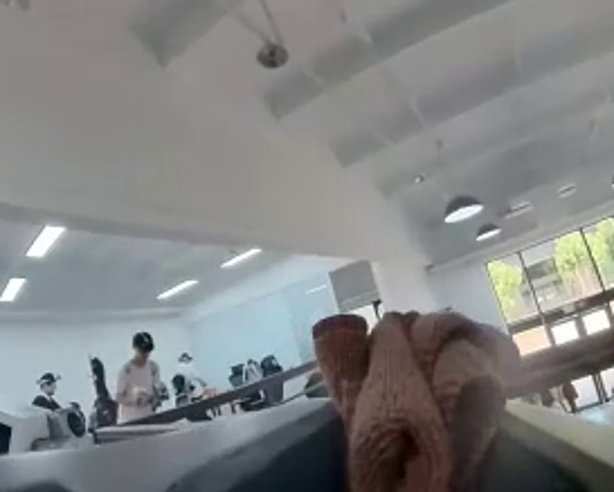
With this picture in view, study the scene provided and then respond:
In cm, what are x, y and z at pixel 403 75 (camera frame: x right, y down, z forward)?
(101.1, -194.9, 344.7)

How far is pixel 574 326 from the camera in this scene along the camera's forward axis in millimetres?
5239

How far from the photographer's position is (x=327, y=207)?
4240mm

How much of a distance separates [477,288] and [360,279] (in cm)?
272.0

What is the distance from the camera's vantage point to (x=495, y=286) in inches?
243.01

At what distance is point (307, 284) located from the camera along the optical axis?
5778 millimetres

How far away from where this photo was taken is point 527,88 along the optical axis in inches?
140.35

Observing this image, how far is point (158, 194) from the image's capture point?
99.83 inches

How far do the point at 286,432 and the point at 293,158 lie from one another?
4050 mm

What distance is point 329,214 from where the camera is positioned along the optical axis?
167.48 inches

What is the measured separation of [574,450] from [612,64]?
5.52m

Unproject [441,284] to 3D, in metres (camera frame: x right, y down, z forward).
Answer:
(2.765, 0.831, 6.630)

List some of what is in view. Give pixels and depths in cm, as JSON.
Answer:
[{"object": "cloth", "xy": [396, 454], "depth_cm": 7.2}]

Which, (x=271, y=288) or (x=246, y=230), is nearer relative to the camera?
(x=246, y=230)

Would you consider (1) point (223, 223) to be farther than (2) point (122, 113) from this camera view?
Yes

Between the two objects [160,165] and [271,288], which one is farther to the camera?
[271,288]

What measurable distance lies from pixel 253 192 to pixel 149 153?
1.06m

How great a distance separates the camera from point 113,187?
88.37 inches
